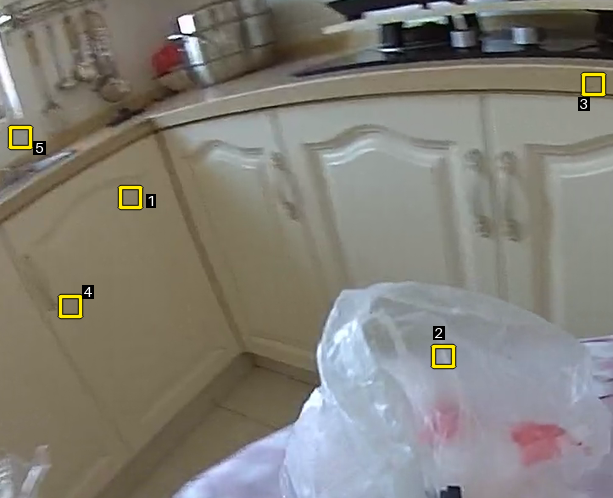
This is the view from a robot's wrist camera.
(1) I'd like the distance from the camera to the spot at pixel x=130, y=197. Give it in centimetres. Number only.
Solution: 117.9
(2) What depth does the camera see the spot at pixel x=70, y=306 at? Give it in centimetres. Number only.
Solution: 108.4
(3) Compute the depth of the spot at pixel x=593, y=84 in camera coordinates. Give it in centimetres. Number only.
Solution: 53.9
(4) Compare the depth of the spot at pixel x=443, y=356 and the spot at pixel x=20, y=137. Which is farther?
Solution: spot at pixel x=20, y=137
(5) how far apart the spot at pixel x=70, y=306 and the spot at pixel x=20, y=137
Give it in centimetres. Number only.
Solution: 72.3
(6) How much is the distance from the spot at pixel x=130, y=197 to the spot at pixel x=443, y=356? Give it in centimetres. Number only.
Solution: 115.6
